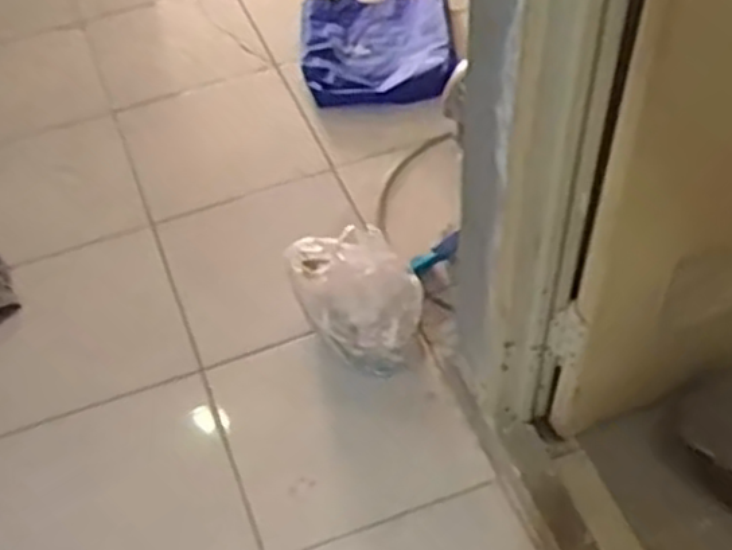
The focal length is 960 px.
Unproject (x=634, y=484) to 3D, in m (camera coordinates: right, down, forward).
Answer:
(0.443, 0.346, 1.587)

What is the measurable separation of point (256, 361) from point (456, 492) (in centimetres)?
45.7

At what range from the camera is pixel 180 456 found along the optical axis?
1.702m

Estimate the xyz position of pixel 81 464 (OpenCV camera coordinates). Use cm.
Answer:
(-50.7, 33.8, 170.4)

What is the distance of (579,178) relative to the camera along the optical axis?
1.211 meters

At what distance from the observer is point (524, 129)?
1.158 metres

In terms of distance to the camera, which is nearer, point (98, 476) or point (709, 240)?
point (709, 240)

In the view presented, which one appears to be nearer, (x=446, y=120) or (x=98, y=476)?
(x=98, y=476)

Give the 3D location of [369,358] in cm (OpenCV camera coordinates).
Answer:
(0.6, 15.2, 175.4)

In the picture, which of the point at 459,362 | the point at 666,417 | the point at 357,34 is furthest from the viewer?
the point at 357,34

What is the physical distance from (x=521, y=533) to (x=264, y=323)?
761mm

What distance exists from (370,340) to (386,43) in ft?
3.502

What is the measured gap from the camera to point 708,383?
1571mm

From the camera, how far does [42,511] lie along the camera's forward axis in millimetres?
1637

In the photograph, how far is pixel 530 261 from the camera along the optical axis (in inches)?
52.46

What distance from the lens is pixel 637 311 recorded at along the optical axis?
1449 mm

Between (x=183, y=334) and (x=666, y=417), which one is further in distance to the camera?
(x=183, y=334)

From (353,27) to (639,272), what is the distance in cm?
139.3

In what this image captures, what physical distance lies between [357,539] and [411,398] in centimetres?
29.2

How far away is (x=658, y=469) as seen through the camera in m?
1.578

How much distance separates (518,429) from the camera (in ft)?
5.364

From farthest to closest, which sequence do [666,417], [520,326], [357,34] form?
1. [357,34]
2. [666,417]
3. [520,326]

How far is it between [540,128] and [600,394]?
2.034 ft
